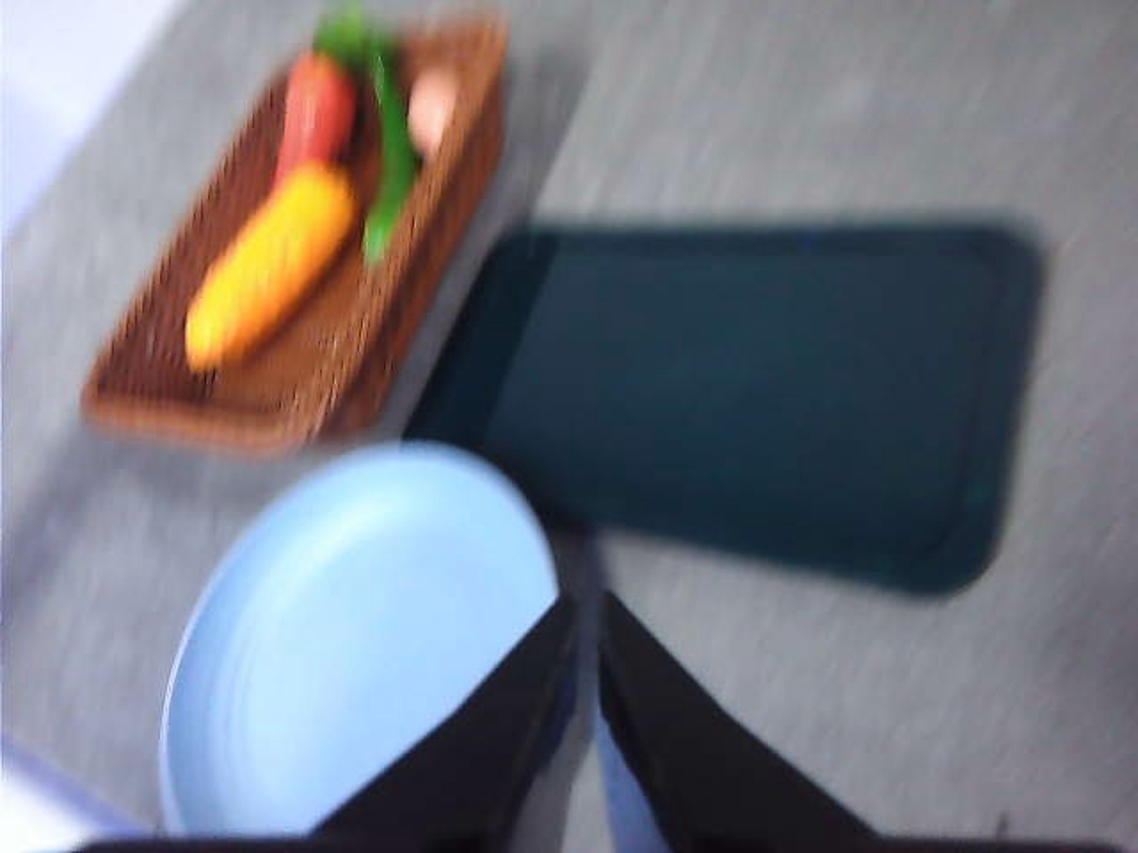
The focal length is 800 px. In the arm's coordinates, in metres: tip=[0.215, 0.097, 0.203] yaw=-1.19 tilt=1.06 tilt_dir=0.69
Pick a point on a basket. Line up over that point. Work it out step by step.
Basket: at (134, 381)
Where the gripper would land: (843, 809)
Error right in the image ≈ -0.349 m
Error up in the image ≈ 0.240 m
Image right, in the arm's axes = (cos(yaw), sin(yaw)) = (cos(-1.19), sin(-1.19)) = (0.372, -0.928)
Image up, in the arm's axes = (-sin(yaw), cos(yaw)) = (0.928, 0.372)
Move = error right · image right + error up · image up = -0.349 · (0.372, -0.928) + 0.240 · (0.928, 0.372) = (0.093, 0.413) m
Target = tip + move = (0.215, 0.097) + (0.093, 0.413) = (0.308, 0.510) m
Length of the move = √(0.093² + 0.413²) = 0.423 m
Lined up before the move (within 0.02 m)? 0.423 ≥ 0.02, so no
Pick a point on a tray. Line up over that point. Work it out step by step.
Tray: at (765, 393)
Where the gripper would land: (843, 809)
Error right in the image ≈ -0.001 m
Error up in the image ≈ 0.154 m
Image right, in the arm's axes = (cos(yaw), sin(yaw)) = (cos(-1.19), sin(-1.19)) = (0.372, -0.928)
Image up, in the arm's axes = (-sin(yaw), cos(yaw)) = (0.928, 0.372)
Move = error right · image right + error up · image up = -0.001 · (0.372, -0.928) + 0.154 · (0.928, 0.372) = (0.143, 0.058) m
Target = tip + move = (0.215, 0.097) + (0.143, 0.058) = (0.358, 0.155) m
Length of the move = √(0.143² + 0.058²) = 0.154 m
Lined up before the move (within 0.02 m)? 0.154 ≥ 0.02, so no
